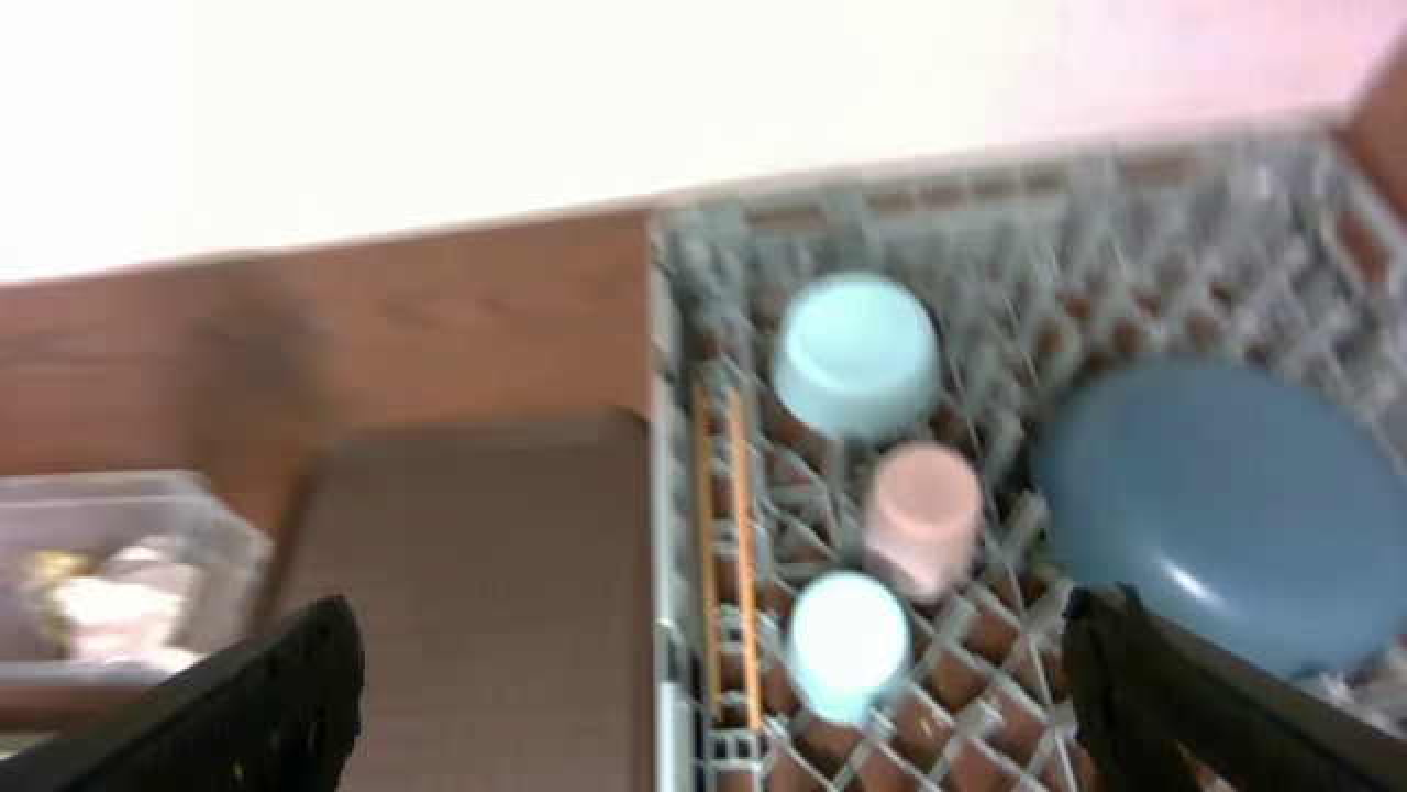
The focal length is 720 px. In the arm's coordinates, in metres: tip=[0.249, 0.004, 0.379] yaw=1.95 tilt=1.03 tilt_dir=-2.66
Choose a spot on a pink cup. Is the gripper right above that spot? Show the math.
Pink cup: pixel (926, 491)
Where the gripper would land: below the image
Offset right in the image ≈ 0.083 m
Offset up in the image ≈ 0.153 m
Image right, in the arm's axes = (cos(yaw), sin(yaw)) = (cos(1.95), sin(1.95)) = (-0.370, 0.929)
Image up, in the arm's axes = (-sin(yaw), cos(yaw)) = (-0.929, -0.370)
Move = offset right × image right + offset up × image up = 0.083 × (-0.370, 0.929) + 0.153 × (-0.929, -0.370) = (-0.173, 0.020) m
Goal = tip + move = (0.249, 0.004) + (-0.173, 0.020) = (0.076, 0.024) m
Distance to move = √((-0.173)² + 0.020²) = 0.174 m
Lined up (within 0.02 m)? 0.174 ≥ 0.02, so no
